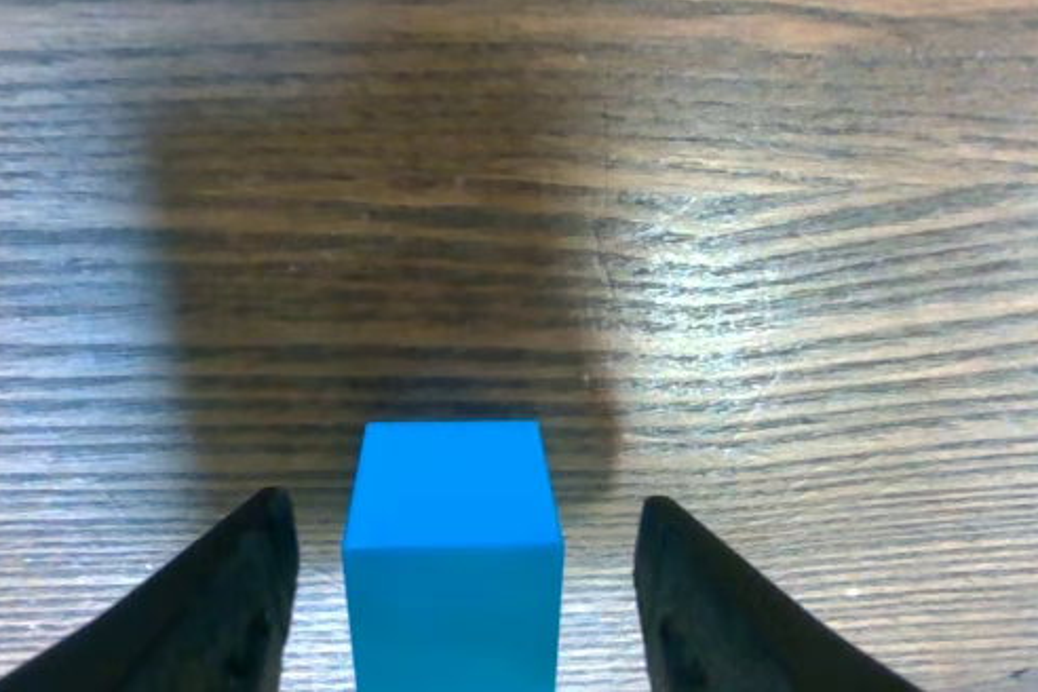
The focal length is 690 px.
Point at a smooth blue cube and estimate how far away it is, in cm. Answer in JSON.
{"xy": [454, 541], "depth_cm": 7.9}
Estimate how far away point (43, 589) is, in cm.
11.3
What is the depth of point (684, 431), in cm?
10.5
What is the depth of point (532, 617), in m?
0.080
